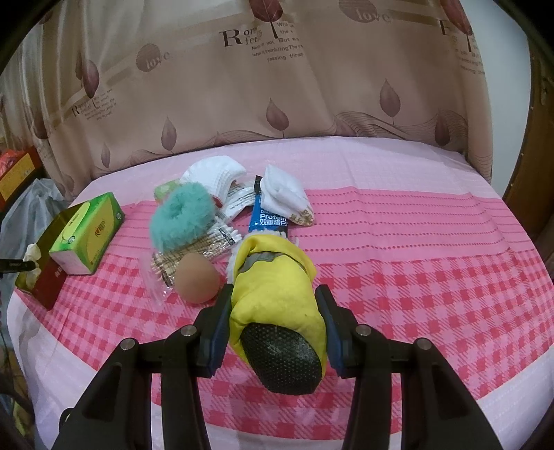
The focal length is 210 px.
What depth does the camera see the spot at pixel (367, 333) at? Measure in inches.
3 in.
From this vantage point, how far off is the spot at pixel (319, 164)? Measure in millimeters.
351 mm.
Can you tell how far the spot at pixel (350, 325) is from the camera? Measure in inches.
3 in.
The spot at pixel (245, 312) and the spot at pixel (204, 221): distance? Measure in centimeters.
14 cm.
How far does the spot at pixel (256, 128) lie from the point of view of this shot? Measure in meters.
0.44 m.
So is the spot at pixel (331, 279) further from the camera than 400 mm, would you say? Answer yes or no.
No.
